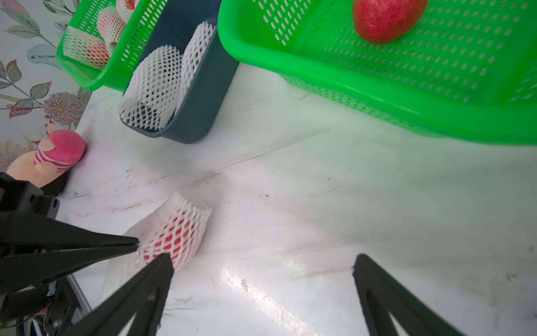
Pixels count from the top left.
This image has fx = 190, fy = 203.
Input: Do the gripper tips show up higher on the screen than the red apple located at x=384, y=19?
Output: no
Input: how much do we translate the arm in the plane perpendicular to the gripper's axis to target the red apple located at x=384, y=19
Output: 4.1 in to the right / 4.6 in up
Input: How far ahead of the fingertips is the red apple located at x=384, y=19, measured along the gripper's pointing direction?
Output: 5.3 in
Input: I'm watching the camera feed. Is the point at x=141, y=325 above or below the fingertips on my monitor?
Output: below
